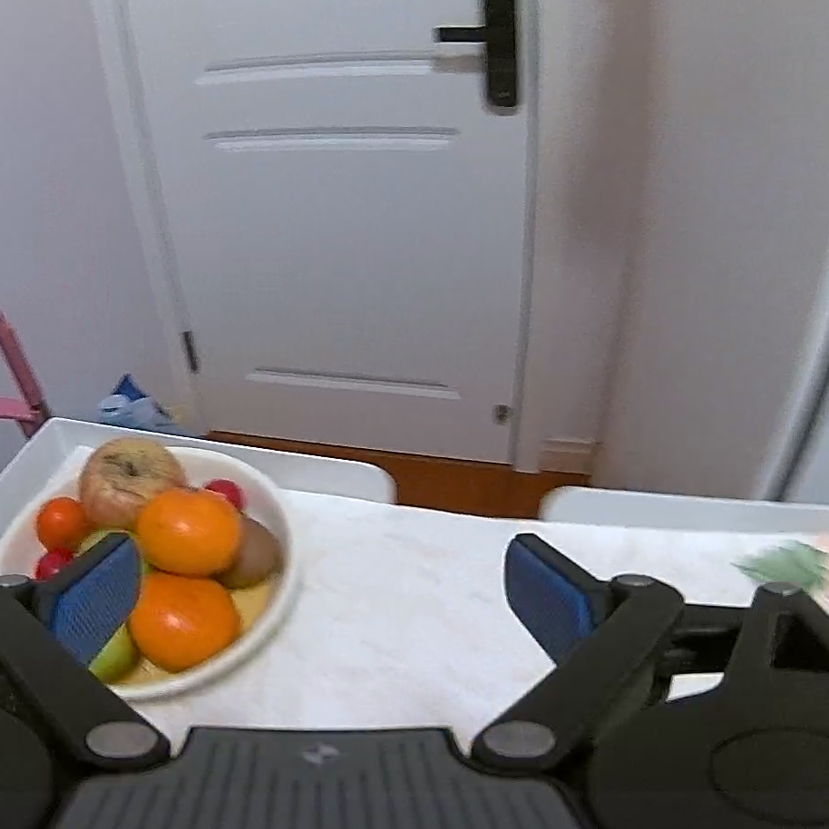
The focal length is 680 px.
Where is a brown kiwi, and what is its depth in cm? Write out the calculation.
Position in the image: (260, 556)
Opposite edges: (241, 588), (267, 528)
Size in the image = sqrt((267 - 241)^2 + (588 - 528)^2) = 65 px
Actual size: about 4.0 cm
Depth = focal length * actual size / size in the image = 680 * 4.0 / 65 = 41.8 cm
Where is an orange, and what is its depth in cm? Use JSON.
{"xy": [184, 621], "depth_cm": 33.6}
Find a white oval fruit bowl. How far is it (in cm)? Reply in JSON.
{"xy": [270, 613], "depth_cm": 35.7}
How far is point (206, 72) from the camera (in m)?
1.19
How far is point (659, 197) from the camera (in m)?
0.88
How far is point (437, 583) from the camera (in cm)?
40.1
